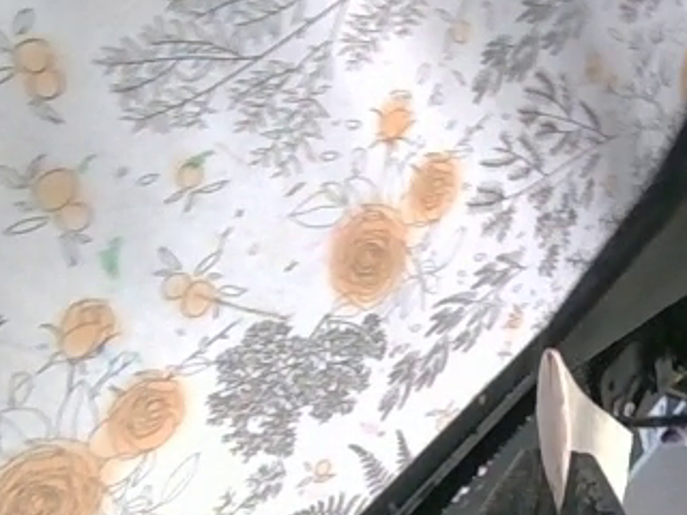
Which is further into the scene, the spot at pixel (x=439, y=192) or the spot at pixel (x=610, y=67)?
the spot at pixel (x=610, y=67)
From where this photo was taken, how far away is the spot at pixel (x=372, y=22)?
around 35.4 cm
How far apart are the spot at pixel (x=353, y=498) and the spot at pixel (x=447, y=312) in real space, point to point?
around 9.3 cm
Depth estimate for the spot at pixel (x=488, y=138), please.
around 41.1 cm
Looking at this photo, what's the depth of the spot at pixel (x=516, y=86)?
around 41.6 cm
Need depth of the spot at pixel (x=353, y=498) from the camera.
around 40.9 cm
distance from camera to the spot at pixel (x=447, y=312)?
around 42.2 cm
